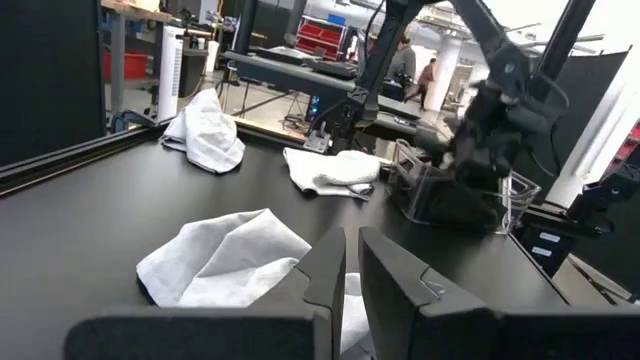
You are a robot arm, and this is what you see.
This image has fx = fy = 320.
Q1. distance from camera to point (520, 73)? Measure in metres. No need to be exact.
A1. Roughly 0.5 m

Q2. I want the one farther from the camera, point (328, 72) or point (619, 282).
A2. Point (619, 282)

Q3. farther from camera: point (48, 258) than point (296, 81)? Reply YES or NO.
A3. NO

Q4. Distance of point (37, 33) from the lens? Measure in metres. No need to be exact.
A4. Roughly 1.3 m

